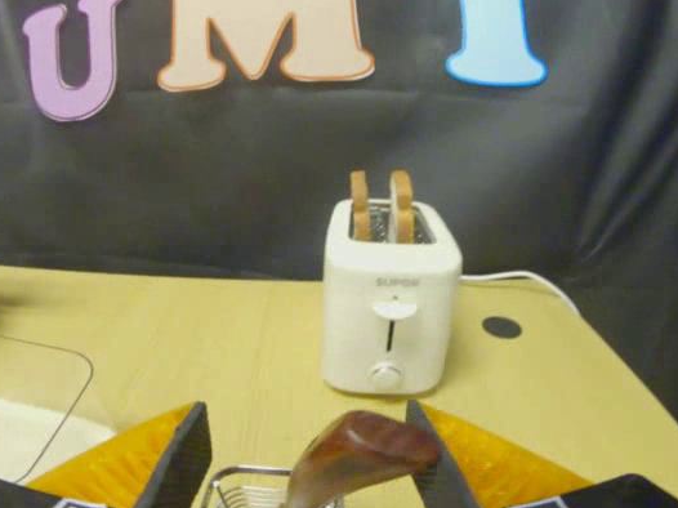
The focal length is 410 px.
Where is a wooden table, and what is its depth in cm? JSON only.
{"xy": [210, 338], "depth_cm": 47.5}
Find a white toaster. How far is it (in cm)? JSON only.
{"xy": [388, 293], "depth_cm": 32.3}
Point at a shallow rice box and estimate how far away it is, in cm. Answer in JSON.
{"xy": [4, 433], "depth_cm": 27.0}
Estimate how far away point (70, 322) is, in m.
0.48
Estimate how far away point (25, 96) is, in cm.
63.8
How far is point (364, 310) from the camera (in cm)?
33.4
